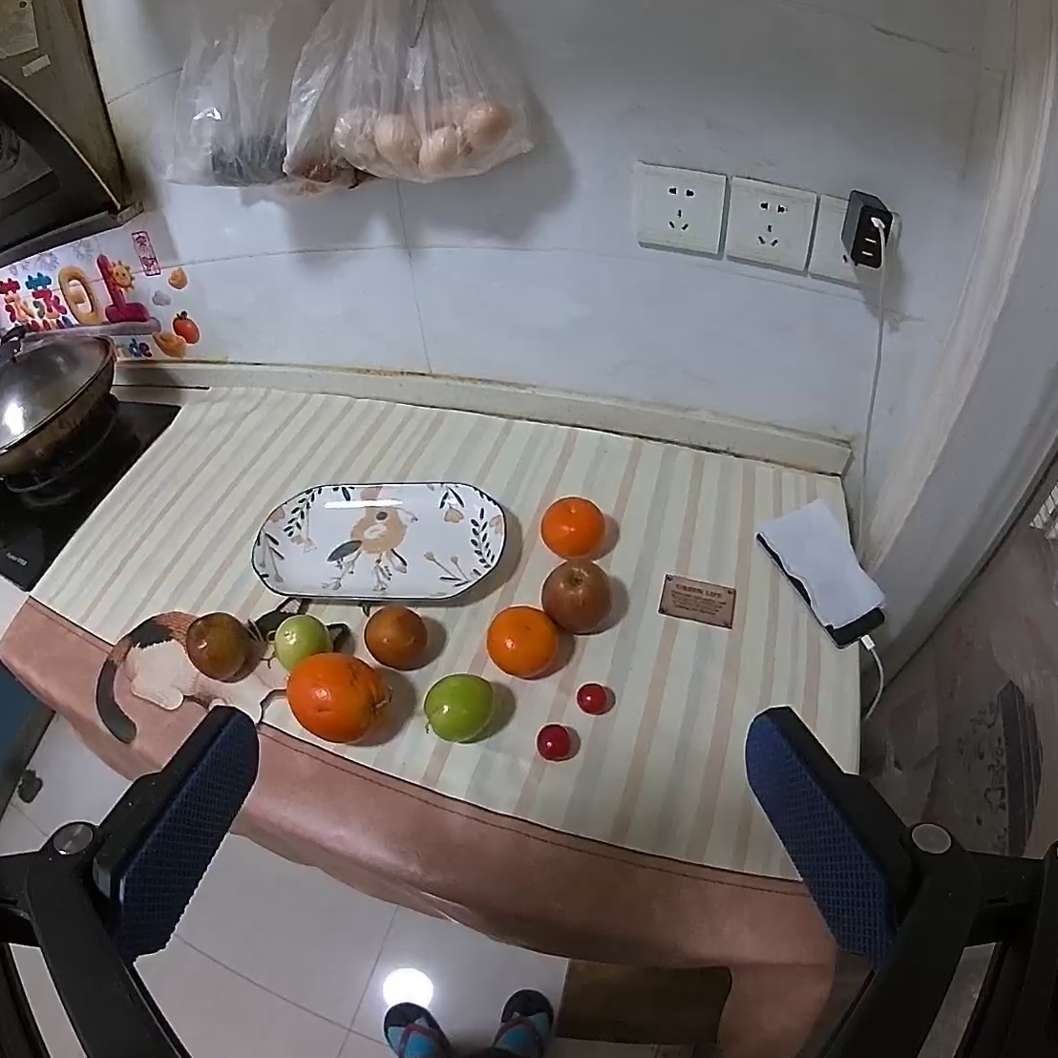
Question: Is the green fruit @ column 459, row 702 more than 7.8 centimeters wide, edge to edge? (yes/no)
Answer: No.

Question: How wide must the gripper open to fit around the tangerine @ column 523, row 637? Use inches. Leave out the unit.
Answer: 2.4

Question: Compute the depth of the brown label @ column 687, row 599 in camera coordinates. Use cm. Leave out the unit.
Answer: 55.6

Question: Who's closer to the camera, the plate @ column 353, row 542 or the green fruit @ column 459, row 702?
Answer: green fruit

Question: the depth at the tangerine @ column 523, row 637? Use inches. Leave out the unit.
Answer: 19.4

